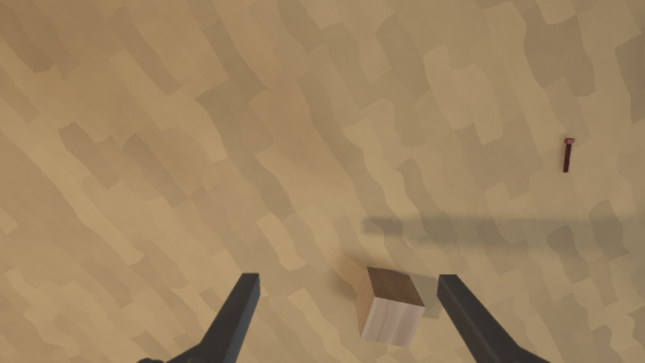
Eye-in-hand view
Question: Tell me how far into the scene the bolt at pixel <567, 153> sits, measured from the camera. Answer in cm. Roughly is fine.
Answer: Somewhere near 18 cm.

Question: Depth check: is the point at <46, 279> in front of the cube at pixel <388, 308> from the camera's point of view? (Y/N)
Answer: N

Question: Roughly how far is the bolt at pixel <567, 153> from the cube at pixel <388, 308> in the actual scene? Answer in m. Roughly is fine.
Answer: My estimate is 0.16 m.

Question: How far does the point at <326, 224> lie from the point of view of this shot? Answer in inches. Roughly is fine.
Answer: About 8 in.

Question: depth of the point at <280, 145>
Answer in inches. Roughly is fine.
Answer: I'd estimate 7 in.

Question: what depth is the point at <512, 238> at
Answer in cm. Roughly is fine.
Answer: Roughly 20 cm from the viewpoint.

